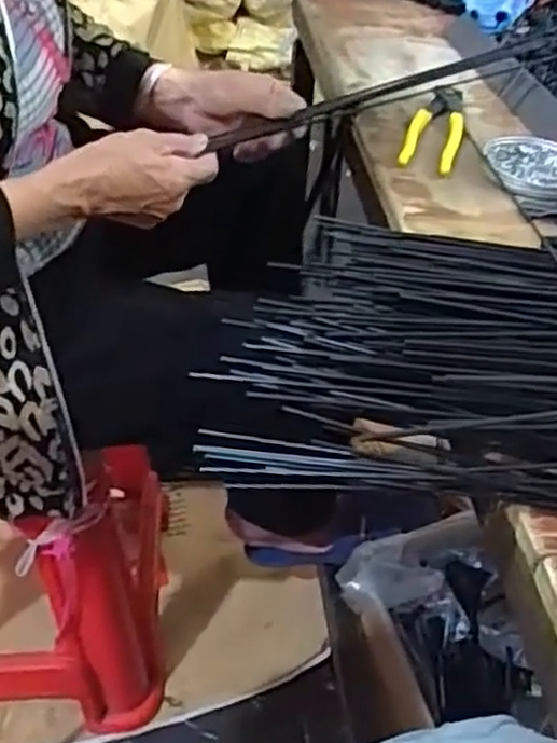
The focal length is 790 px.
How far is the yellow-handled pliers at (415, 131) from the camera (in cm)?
71.4
